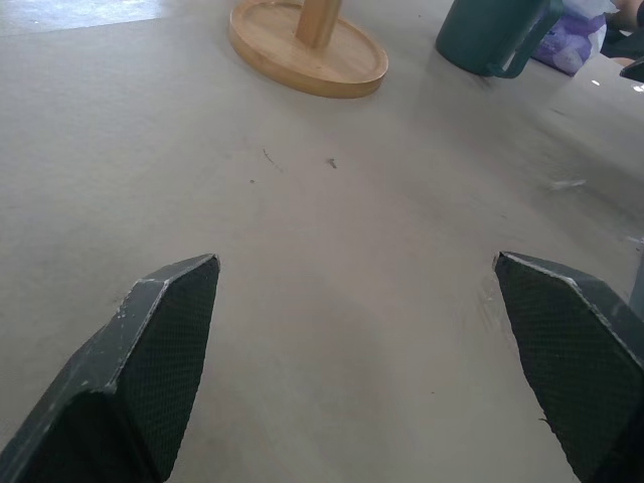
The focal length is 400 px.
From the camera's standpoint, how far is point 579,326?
0.224 feet

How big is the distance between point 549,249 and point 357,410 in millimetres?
167

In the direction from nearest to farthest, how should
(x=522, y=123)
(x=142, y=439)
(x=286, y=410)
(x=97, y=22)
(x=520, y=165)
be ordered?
(x=142, y=439) < (x=286, y=410) < (x=97, y=22) < (x=520, y=165) < (x=522, y=123)

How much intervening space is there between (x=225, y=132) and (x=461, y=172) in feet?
0.492

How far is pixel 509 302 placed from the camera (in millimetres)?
93

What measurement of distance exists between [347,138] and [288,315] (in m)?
0.134

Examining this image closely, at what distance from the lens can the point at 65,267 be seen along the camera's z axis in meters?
0.133

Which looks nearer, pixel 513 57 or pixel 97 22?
pixel 97 22

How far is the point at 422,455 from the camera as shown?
0.421 feet

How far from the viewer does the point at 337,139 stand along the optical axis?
23.8 cm

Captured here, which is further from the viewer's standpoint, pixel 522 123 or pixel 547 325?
pixel 522 123

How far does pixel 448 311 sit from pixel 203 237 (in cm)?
10.8

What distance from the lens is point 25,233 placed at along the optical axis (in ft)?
0.445

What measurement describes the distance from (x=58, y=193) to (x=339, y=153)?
0.457ft

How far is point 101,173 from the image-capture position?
0.163 m

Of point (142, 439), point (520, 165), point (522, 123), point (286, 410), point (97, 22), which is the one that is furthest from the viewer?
point (522, 123)

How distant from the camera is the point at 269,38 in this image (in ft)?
0.909

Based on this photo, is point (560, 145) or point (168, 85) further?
point (560, 145)

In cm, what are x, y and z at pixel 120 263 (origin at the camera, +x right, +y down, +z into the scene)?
(-7.2, 0.7, 14.0)

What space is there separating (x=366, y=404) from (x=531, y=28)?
349 millimetres

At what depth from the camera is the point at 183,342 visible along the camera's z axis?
7.7 cm

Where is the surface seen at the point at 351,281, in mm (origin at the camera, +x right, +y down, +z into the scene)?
(12, 16, 169)

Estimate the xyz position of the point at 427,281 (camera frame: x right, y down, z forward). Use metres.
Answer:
(0.048, 0.017, 0.183)
